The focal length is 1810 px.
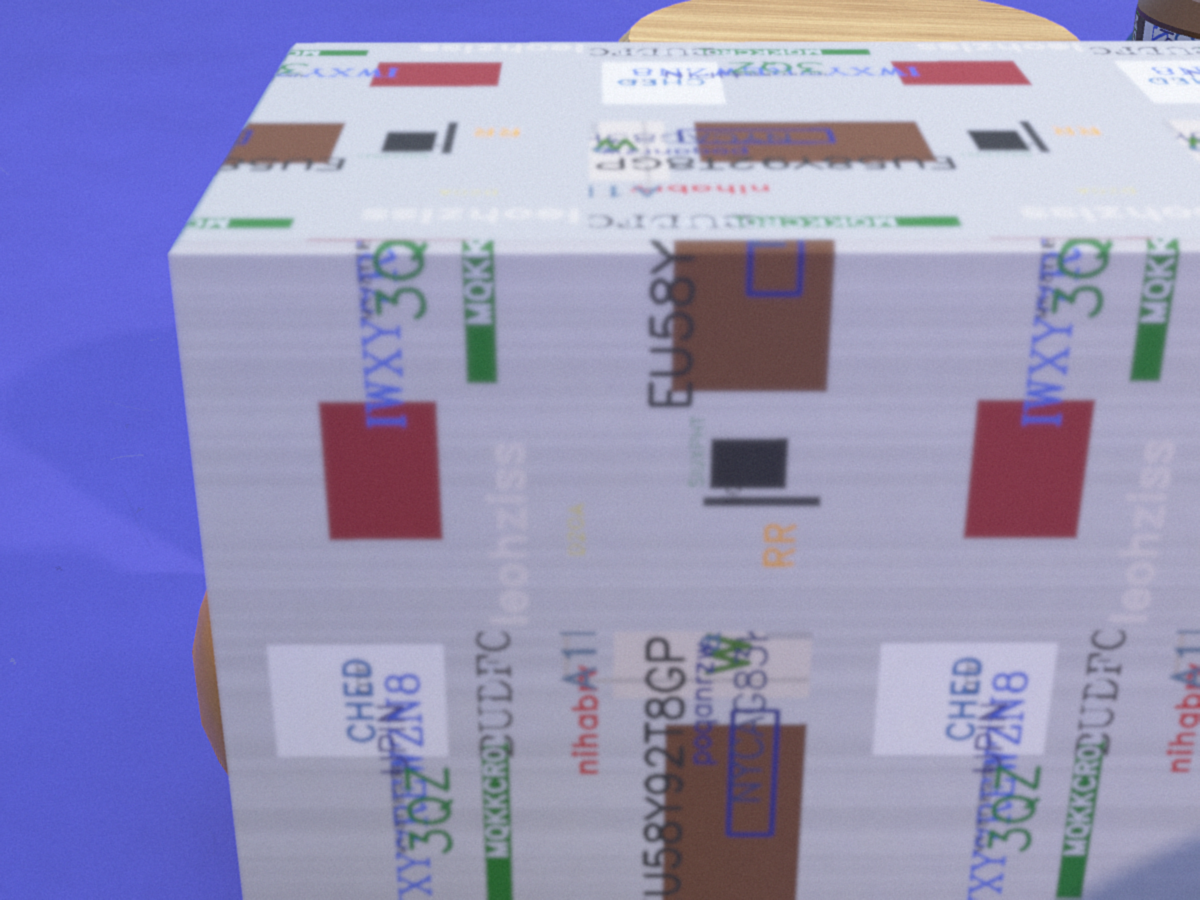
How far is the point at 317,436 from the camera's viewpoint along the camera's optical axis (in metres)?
0.15

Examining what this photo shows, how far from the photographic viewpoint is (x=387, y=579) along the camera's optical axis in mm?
152

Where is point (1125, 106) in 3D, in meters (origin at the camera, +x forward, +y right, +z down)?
(0.171, 0.050, -0.033)

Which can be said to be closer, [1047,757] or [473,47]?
[1047,757]

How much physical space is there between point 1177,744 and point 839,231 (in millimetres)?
57

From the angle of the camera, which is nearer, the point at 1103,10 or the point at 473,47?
the point at 473,47

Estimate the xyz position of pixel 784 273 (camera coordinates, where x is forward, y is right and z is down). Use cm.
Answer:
(13.9, 1.4, -1.4)

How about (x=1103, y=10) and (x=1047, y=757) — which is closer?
(x=1047, y=757)

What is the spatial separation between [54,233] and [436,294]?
1.623ft

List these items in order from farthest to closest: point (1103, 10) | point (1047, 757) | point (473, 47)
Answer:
1. point (1103, 10)
2. point (473, 47)
3. point (1047, 757)

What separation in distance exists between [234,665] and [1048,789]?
0.07m

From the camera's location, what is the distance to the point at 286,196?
148mm

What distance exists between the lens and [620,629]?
0.505 ft

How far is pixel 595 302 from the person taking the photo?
140 mm

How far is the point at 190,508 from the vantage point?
431 mm

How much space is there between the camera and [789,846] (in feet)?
0.54

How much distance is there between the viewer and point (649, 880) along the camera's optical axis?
6.55 inches

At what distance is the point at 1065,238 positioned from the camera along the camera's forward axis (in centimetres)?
13.9

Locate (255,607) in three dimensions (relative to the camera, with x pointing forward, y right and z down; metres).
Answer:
(0.153, -0.029, 0.013)

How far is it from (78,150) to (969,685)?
23.20 inches

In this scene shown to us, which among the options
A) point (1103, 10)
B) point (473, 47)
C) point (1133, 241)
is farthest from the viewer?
point (1103, 10)

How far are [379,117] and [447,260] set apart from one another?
3.5 centimetres

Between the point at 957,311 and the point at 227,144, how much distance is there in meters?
0.58
